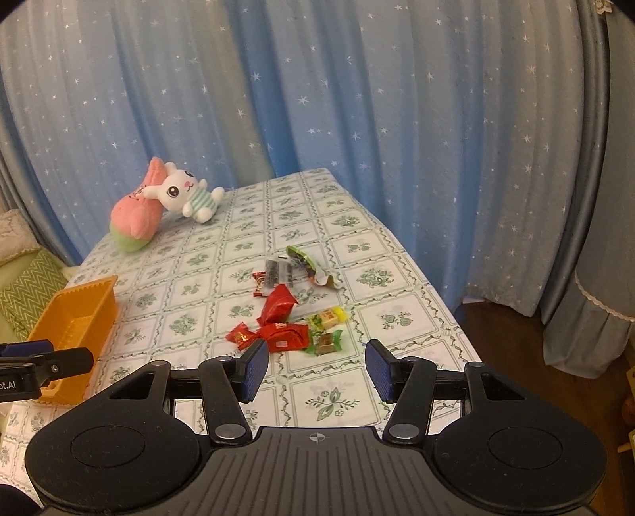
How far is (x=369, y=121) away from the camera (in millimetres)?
831

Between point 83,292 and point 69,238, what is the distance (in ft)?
3.675

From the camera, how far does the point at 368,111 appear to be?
2.655 feet

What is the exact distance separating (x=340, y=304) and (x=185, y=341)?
0.234 meters

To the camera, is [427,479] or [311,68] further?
[311,68]

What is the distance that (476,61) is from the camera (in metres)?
0.634

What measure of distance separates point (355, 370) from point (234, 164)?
2.551 ft

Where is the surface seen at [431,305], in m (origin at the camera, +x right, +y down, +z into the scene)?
(0.151, 0.040, 0.370)

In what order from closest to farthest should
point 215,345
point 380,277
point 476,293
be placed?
point 215,345 < point 380,277 < point 476,293

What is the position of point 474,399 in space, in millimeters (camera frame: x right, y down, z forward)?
(41, 33, 65)

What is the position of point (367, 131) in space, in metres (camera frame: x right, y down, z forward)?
(0.160, -0.452, 0.853)

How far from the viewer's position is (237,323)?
41.3cm

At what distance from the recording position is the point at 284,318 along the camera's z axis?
38.5 cm

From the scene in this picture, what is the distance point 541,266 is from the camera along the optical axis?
0.978 meters

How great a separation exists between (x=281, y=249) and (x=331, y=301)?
0.172 meters

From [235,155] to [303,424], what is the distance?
0.806m

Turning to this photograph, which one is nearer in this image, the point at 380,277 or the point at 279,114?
the point at 380,277

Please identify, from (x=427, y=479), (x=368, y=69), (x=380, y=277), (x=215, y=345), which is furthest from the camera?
(x=368, y=69)

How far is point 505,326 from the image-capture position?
1164 mm

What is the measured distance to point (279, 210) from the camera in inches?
26.51

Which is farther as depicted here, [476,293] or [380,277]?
[476,293]

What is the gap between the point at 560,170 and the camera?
28.86 inches

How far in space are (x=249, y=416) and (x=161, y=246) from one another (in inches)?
20.94
